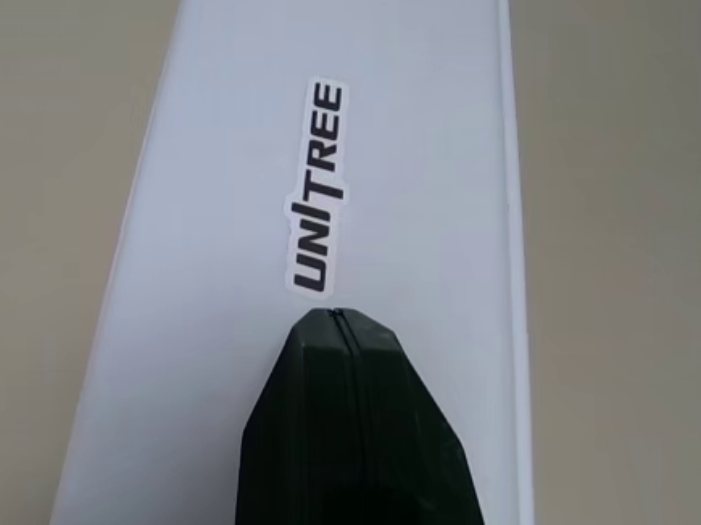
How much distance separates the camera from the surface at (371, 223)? roughly 0.138 metres
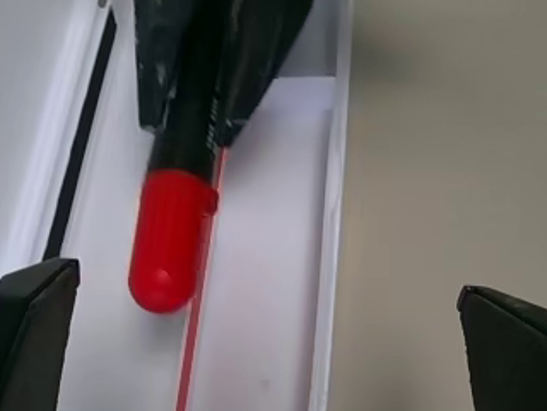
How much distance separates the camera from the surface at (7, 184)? roughly 0.201 metres
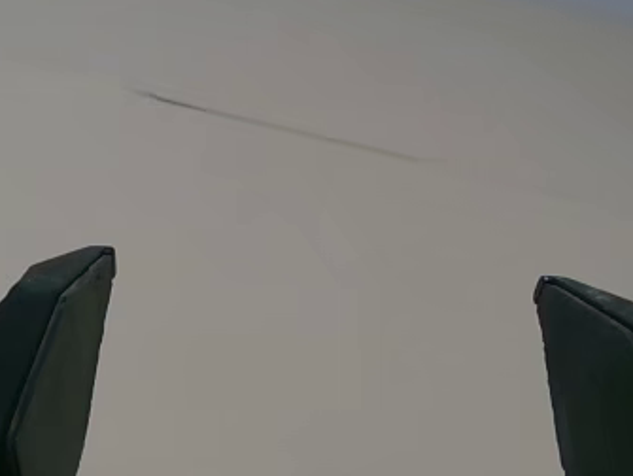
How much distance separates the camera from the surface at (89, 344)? roughly 0.109 metres
